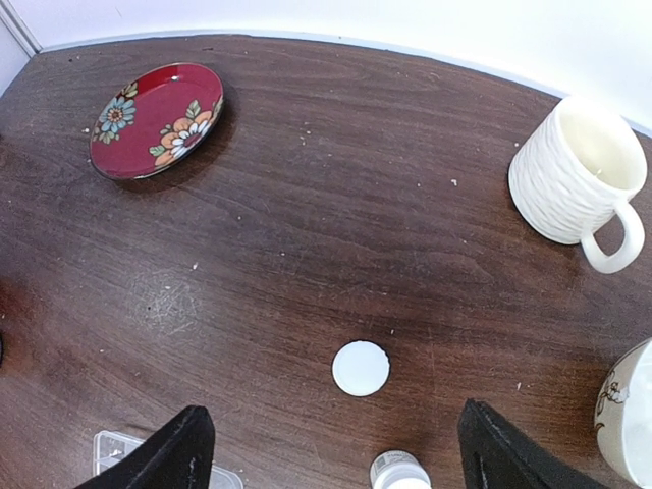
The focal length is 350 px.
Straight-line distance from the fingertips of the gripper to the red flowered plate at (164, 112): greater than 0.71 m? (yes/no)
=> No
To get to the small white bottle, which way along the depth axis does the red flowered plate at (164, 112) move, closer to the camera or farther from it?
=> closer
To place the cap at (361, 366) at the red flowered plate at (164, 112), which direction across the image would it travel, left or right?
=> left
